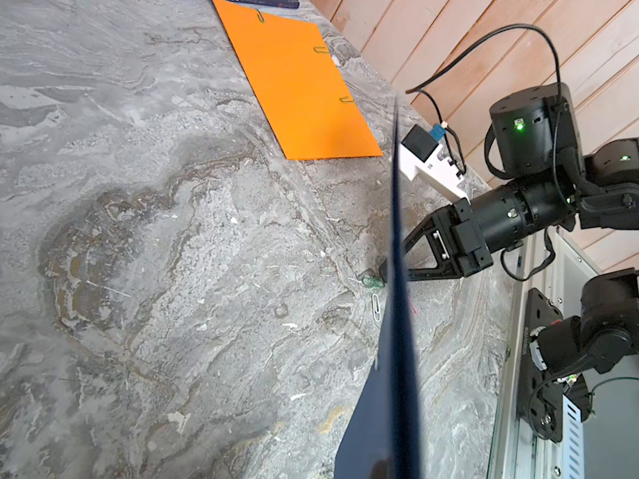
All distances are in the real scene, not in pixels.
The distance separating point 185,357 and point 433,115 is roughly 54.2 cm.
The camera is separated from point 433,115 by 65.5 cm.
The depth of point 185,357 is 28.7 cm.
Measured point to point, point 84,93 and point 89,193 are 8.8 cm apart.
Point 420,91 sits 64.6 cm from the camera.
